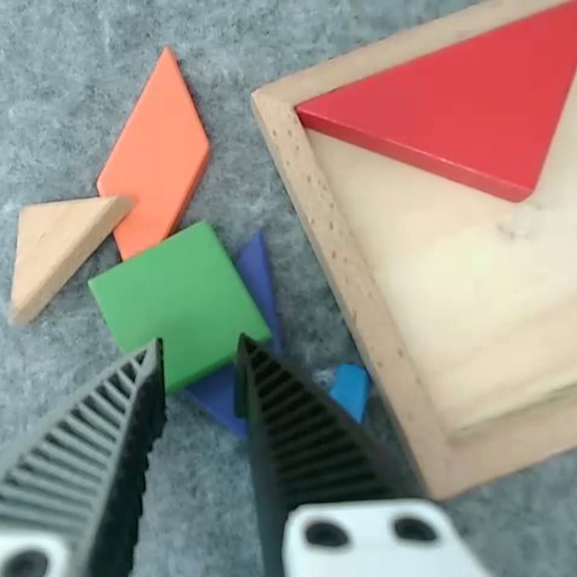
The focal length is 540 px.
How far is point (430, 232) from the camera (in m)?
0.153
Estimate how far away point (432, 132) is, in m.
0.153
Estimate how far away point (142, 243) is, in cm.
15.2
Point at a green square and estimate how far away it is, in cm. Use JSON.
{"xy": [174, 302], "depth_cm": 13.7}
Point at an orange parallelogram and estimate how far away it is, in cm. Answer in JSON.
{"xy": [158, 158], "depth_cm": 15.7}
